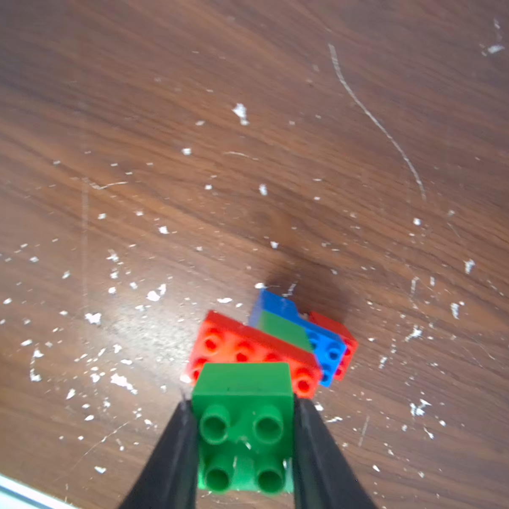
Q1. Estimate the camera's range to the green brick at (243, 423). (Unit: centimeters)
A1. Approximately 8.4 centimeters.

